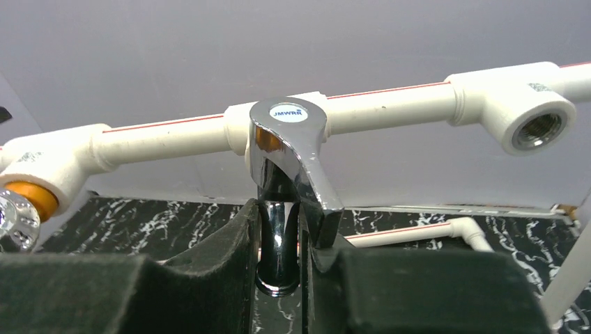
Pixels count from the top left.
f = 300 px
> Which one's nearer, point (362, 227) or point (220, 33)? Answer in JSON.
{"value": "point (220, 33)"}
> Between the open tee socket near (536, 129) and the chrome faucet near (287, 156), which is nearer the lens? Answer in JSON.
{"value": "chrome faucet"}
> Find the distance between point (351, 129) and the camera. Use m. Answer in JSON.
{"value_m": 0.185}
